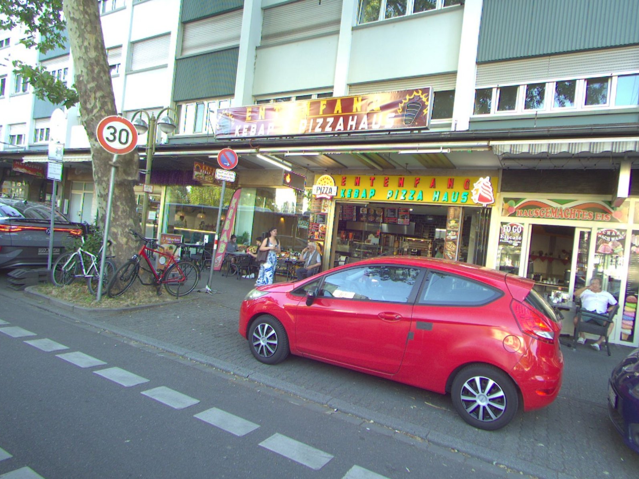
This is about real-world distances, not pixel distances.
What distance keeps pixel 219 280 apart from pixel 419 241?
8215 millimetres

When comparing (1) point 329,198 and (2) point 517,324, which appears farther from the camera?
(1) point 329,198

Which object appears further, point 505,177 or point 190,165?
point 190,165

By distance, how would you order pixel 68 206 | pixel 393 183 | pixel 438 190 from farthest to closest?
pixel 68 206, pixel 393 183, pixel 438 190

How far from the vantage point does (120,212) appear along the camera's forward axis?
23.3 feet

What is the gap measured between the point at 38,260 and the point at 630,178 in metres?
11.3

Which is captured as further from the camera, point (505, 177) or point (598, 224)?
point (505, 177)

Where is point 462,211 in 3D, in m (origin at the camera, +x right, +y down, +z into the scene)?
(3.49, -0.66, 9.51)

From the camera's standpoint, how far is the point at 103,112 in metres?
6.74

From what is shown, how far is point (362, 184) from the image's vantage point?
10.7m

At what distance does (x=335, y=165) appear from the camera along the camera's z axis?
427 inches

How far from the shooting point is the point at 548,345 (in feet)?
11.2

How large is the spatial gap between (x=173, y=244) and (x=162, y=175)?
667 cm

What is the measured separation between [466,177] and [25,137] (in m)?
21.8

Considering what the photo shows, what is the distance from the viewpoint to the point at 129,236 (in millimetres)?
7277

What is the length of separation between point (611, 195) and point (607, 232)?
708 mm

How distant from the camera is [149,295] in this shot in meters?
7.40

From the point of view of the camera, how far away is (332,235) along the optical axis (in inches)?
441

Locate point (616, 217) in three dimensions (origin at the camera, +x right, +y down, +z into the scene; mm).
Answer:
(5969, -425, 7695)

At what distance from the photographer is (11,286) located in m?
7.55

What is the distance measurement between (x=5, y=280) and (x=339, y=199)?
25.4ft

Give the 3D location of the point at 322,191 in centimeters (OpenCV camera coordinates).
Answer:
(11, -132, 1125)

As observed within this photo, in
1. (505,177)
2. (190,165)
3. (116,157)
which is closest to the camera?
(116,157)
